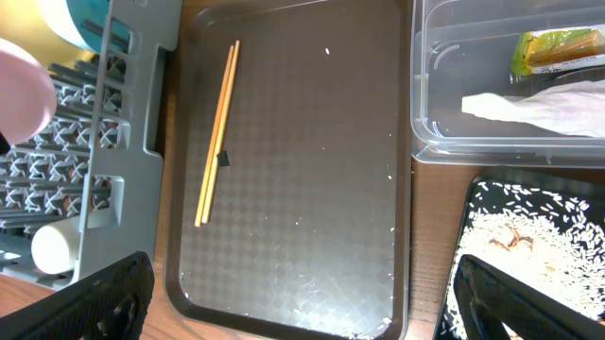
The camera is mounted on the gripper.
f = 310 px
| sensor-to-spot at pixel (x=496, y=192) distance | 0.283m. |
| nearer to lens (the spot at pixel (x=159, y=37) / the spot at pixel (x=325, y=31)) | The spot at pixel (x=325, y=31). |
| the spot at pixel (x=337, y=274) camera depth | 0.327m. |
